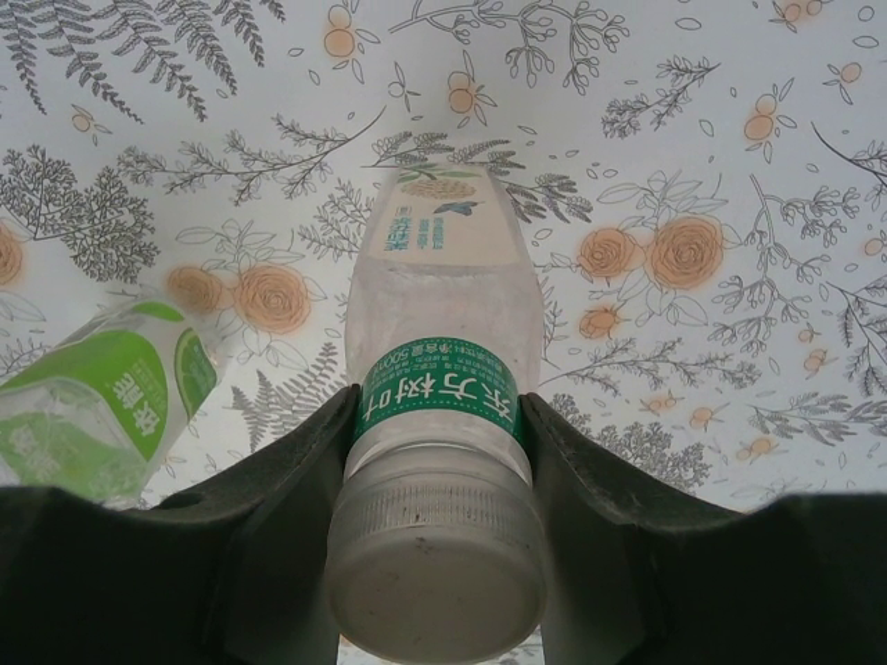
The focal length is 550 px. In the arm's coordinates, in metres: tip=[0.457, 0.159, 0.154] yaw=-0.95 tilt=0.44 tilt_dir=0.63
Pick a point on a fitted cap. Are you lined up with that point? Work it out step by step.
Fitted cap: at (437, 554)
Going straight down, the gripper lands at: (439, 400)
Offset right in the image ~ 0.000 m
Offset up in the image ~ 0.007 m, after correcting for the viewing angle (in raw pixels, the point is below the landing spot)
Image right, in the arm's axes = (cos(yaw), sin(yaw)) = (cos(-0.95), sin(-0.95)) = (0.582, -0.813)
Image up, in the arm's axes = (-sin(yaw), cos(yaw)) = (0.813, 0.582)
Move = offset right * image right + offset up * image up = 0.000 * (0.582, -0.813) + 0.007 * (0.813, 0.582) = (0.006, 0.004) m
New position = tip + move = (0.457, 0.159) + (0.006, 0.004) = (0.463, 0.163) m
Distance to move = sqrt(0.006**2 + 0.004**2) = 0.007 m
Lined up (within 0.02 m)? 0.007 < 0.02, so yes
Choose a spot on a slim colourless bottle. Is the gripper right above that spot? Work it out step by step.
Slim colourless bottle: at (437, 298)
Going straight down, the gripper lands at: (439, 400)
Offset right in the image ~ -0.001 m
Offset up in the image ~ 0.024 m
Image right, in the arm's axes = (cos(yaw), sin(yaw)) = (cos(-0.95), sin(-0.95)) = (0.582, -0.813)
Image up, in the arm's axes = (-sin(yaw), cos(yaw)) = (0.813, 0.582)
Move = offset right * image right + offset up * image up = -0.001 * (0.582, -0.813) + 0.024 * (0.813, 0.582) = (0.019, 0.015) m
New position = tip + move = (0.457, 0.159) + (0.019, 0.015) = (0.476, 0.174) m
Distance to move = sqrt(0.019**2 + 0.015**2) = 0.024 m
Lined up (within 0.02 m)? 0.024 >= 0.02, so no
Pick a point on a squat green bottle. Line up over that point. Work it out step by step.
Squat green bottle: at (99, 416)
Going straight down, the gripper lands at: (439, 400)
Offset right in the image ~ -0.127 m
Offset up in the image ~ -0.033 m
Image right, in the arm's axes = (cos(yaw), sin(yaw)) = (cos(-0.95), sin(-0.95)) = (0.582, -0.813)
Image up, in the arm's axes = (-sin(yaw), cos(yaw)) = (0.813, 0.582)
Move = offset right * image right + offset up * image up = -0.127 * (0.582, -0.813) + (-0.033) * (0.813, 0.582) = (-0.101, 0.084) m
New position = tip + move = (0.457, 0.159) + (-0.101, 0.084) = (0.356, 0.243) m
Distance to move = sqrt((-0.101)**2 + 0.084**2) = 0.131 m
Lined up to begin with (within 0.02 m)? 0.131 >= 0.02, so no
